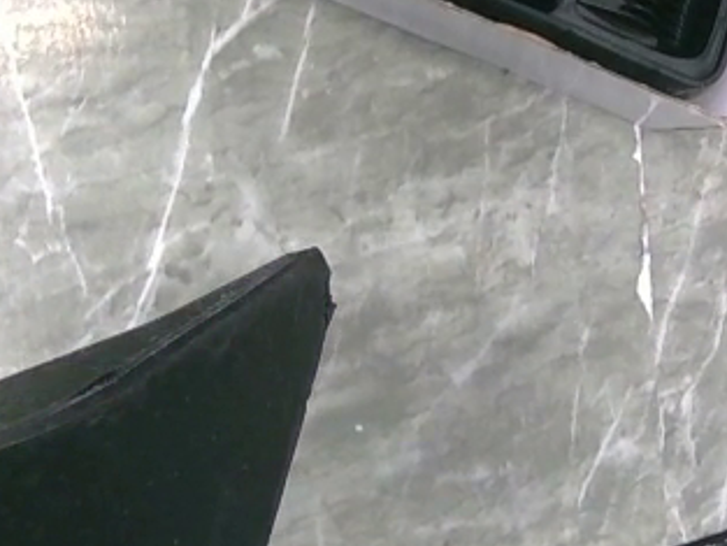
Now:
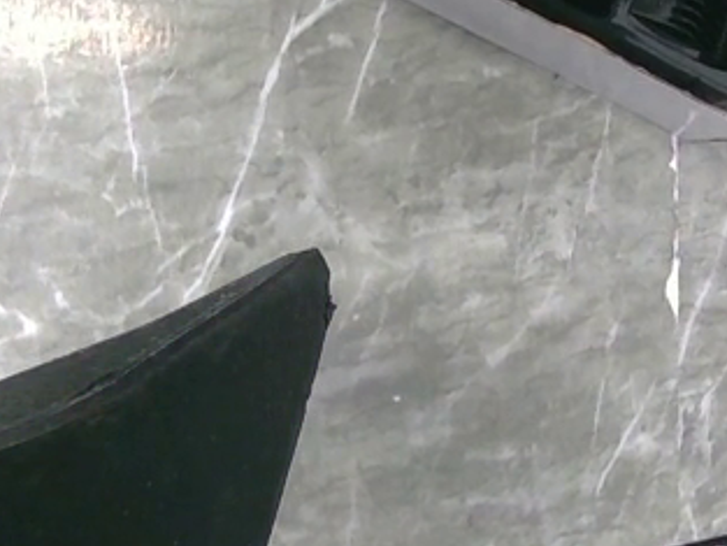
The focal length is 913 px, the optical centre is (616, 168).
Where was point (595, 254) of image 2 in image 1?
[560, 257]
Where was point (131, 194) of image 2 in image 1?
[47, 237]
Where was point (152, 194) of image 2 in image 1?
[71, 235]
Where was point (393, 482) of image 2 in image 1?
[362, 515]
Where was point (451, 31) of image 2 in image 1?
[389, 32]
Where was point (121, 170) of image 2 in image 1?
[34, 212]
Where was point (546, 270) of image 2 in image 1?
[509, 279]
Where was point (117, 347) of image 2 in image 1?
on the gripper
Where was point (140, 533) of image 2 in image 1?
on the gripper
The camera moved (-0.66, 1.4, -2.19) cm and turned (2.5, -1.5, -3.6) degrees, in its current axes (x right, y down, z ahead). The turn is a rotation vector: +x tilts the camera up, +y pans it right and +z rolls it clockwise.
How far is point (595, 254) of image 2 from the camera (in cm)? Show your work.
Same point in image 1: (560, 257)
Lens distortion: small
Without the rotation = (560, 257) rotated by (-2.5, 1.5, 3.6) degrees = (577, 294)
Shift in y = 294 - 254 = 40 px
Pixels from centre = 294 - 168 = 126 px
Depth = (focal length · move down - pixels from centre · move ahead) / shift = (913 · 1.4 - 126 · (-2.19)) / 40 = (1278.2 - (-275.94)) / 40 = 1554.14 / 40 = 38.9 cm
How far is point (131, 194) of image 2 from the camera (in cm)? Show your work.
Same point in image 1: (47, 237)
Lens distortion: too large to triangulate
Depth ≈ 30.6 cm
